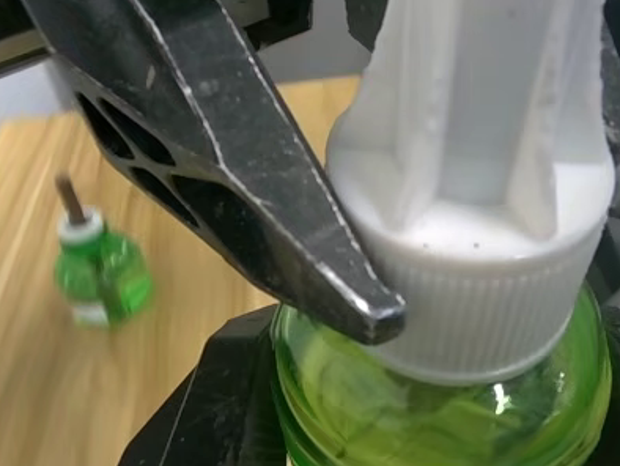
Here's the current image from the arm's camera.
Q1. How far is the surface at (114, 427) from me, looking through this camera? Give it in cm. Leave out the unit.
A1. 27.6

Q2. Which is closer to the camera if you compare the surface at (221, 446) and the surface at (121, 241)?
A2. surface at (221, 446)

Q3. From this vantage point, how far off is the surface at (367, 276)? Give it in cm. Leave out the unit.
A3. 5.9

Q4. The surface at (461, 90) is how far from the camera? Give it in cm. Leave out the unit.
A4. 5.1

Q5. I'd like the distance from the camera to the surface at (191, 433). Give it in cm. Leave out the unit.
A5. 6.5

